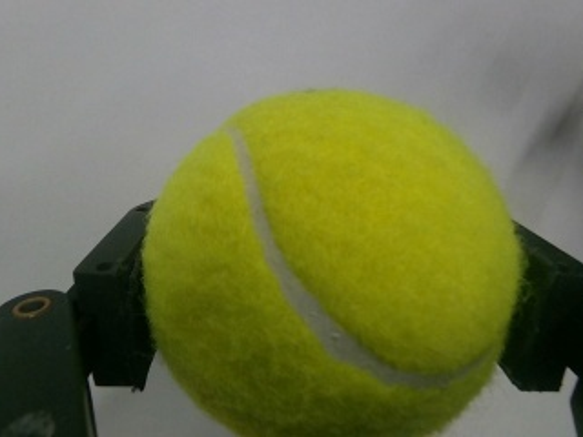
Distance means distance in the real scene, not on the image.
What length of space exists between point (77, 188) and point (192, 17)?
102 mm

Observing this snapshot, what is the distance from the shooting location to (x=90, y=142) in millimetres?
155

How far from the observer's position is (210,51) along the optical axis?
188mm

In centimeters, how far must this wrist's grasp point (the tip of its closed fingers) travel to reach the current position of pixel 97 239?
8.4

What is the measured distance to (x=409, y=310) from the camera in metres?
0.053

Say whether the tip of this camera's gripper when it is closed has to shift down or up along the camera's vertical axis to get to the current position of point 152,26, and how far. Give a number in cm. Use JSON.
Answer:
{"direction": "up", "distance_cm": 9.7}

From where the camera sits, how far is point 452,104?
0.235m

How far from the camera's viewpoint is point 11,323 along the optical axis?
0.061m

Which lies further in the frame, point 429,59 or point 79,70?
point 429,59

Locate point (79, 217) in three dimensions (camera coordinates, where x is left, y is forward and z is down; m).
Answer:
(0.081, 0.145, 0.000)

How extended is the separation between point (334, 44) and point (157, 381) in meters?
0.187

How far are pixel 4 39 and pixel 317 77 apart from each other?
0.466 feet

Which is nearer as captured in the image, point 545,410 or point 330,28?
point 545,410

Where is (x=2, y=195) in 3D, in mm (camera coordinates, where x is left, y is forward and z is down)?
(107, 138, -8)

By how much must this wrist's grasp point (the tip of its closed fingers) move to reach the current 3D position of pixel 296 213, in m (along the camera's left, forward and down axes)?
(0.003, -0.059, -0.007)

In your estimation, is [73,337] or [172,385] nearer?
[73,337]

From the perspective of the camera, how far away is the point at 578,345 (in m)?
0.077

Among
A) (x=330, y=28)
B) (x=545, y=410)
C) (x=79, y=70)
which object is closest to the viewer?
(x=79, y=70)

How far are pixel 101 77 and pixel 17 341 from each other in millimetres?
140

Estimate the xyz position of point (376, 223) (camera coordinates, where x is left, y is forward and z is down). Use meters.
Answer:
(-0.011, 0.055, 0.001)

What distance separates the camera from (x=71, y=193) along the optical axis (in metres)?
0.147

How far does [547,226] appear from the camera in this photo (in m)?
0.231

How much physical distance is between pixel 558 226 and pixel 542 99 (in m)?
0.088

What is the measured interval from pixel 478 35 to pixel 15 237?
0.283m

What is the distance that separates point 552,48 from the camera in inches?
11.20

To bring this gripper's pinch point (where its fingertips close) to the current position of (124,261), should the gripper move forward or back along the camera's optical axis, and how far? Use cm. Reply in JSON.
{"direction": "back", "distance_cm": 4.0}

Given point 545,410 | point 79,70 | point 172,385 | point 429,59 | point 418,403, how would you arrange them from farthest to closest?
point 429,59
point 545,410
point 79,70
point 172,385
point 418,403
